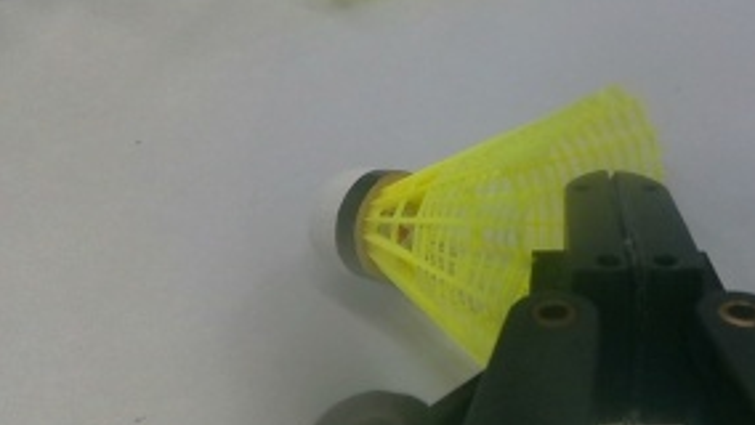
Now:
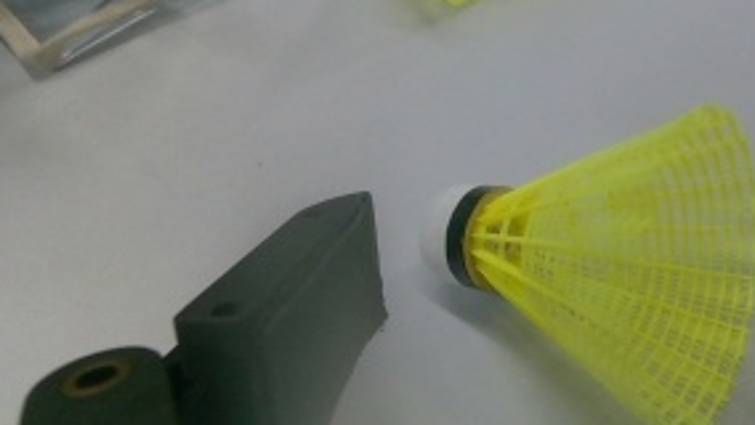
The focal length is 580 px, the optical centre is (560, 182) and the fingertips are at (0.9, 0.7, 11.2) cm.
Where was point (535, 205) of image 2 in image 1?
[431, 185]
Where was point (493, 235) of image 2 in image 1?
[387, 218]
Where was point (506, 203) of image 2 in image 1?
[403, 186]
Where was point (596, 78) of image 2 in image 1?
[512, 70]
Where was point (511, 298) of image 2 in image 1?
[401, 284]
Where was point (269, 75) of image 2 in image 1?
[159, 48]
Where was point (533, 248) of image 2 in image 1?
[424, 228]
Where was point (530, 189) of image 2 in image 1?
[428, 172]
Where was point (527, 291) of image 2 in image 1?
[417, 275]
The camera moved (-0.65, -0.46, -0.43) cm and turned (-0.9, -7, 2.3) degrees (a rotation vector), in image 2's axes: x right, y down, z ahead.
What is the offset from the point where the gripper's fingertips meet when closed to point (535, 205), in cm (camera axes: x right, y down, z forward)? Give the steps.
In image 1: (431, 185)
Lens distortion: small
With the camera's turn undone = (431, 185) rotated by (0.9, 7, -2.3) degrees = (504, 180)
Parallax in x = 504 - 535 = -31 px
Pixels from centre = 504 - 560 = -56 px
Depth = (focal length * move right - pixels from centre * move ahead) / parallax = (580 * (-0.65) - (-56) * (-0.43)) / (-31) = (-377 - 24.08) / (-31) = -401.08 / (-31) = 12.9 cm
Right of the camera = (x - centre x) * depth / focal length = (535 - 560) * 12.9 / 580 = -0.6 cm
Down from the camera = (y - centre y) * depth / focal length = (205 - 182) * 12.9 / 580 = 0.5 cm
From the fingertips = (right, down, depth) - fingertips = (-0.6, 0.5, 12.9) - (0.9, 0.7, 11.2) = (-1.5, -0.2, 1.7) cm
If I closed now, would that point be between the fingertips? no
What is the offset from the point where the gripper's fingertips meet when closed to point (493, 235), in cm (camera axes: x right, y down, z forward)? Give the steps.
In image 1: (387, 218)
Lens distortion: small
With the camera's turn undone = (387, 218) rotated by (0.9, 7, -2.3) degrees = (463, 213)
Parallax in x = 463 - 493 = -30 px
Pixels from centre = 463 - 560 = -97 px
Depth = (focal length * move right - pixels from centre * move ahead) / parallax = (580 * (-0.65) - (-97) * (-0.43)) / (-30) = (-377 - 41.71) / (-30) = -418.71 / (-30) = 14.0 cm
Right of the camera = (x - centre x) * depth / focal length = (493 - 560) * 14.0 / 580 = -1.6 cm
Down from the camera = (y - centre y) * depth / focal length = (235 - 182) * 14.0 / 580 = 1.3 cm
From the fingertips = (right, down, depth) - fingertips = (-1.6, 1.3, 14.0) - (0.9, 0.7, 11.2) = (-2.5, 0.6, 2.8) cm
If I closed now, would that point be between the fingertips? no
